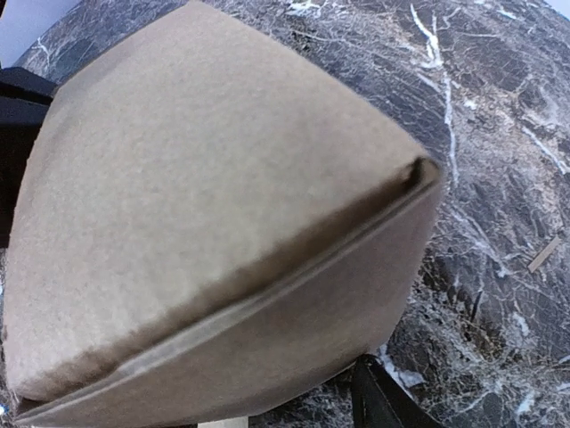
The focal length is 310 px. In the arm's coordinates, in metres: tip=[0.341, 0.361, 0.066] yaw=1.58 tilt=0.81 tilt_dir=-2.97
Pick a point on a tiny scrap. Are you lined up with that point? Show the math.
Tiny scrap: at (537, 259)
Where the gripper would land if lowered straight down: (296, 354)
Gap right in the picture ~ 0.138 m
Gap up in the picture ~ 0.036 m
Picture right, in the arm's axes = (cos(yaw), sin(yaw)) = (cos(1.58), sin(1.58)) = (-0.009, 1.000)
Picture up, in the arm's axes = (-sin(yaw), cos(yaw)) = (-1.000, -0.009)
Move = gap right * picture right + gap up * picture up = 0.138 * (-0.009, 1.000) + 0.036 * (-1.000, -0.009) = (-0.037, 0.138) m
Target = tip + move = (0.341, 0.361) + (-0.037, 0.138) = (0.304, 0.499) m
Distance to move = sqrt((-0.037)**2 + 0.138**2) = 0.143 m
Lined up (within 0.02 m)? 0.143 >= 0.02, so no
